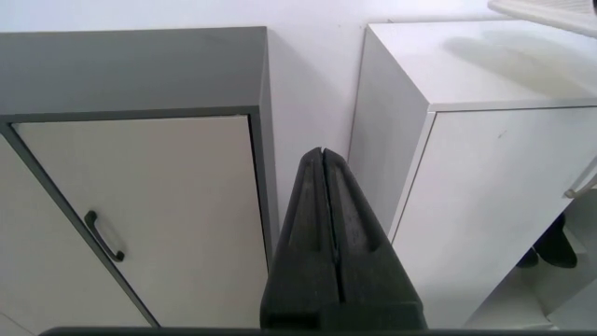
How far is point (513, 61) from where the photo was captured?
40.5 cm

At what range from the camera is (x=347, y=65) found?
61.5 cm

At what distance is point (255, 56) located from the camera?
428 mm

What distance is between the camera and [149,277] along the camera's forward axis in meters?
0.546

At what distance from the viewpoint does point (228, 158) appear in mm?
359

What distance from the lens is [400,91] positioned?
0.409 metres

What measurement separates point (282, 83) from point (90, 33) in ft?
1.145

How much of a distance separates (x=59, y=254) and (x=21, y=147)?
0.224 metres

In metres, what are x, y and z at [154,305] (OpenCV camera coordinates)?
(-0.287, 0.270, 0.625)

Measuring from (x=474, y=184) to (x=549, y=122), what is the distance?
0.110 meters

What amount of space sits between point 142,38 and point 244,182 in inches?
12.47

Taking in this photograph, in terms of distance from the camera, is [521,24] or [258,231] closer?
[258,231]

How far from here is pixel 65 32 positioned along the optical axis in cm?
54.0

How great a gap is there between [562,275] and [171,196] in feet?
3.150

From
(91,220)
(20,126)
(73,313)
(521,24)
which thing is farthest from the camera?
(73,313)

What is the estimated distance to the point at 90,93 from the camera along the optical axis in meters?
0.351

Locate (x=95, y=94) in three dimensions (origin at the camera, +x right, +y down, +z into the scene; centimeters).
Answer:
(-22.8, -8.9, 35.1)

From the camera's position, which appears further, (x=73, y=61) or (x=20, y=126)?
(x=73, y=61)

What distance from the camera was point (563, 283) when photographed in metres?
0.782

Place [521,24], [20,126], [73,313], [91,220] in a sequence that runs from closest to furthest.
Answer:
1. [20,126]
2. [91,220]
3. [521,24]
4. [73,313]

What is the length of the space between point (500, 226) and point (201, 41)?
0.562 m

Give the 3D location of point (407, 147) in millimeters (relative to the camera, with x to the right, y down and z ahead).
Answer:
(143, -32, 395)

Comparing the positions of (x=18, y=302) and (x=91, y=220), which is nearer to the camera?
(x=91, y=220)
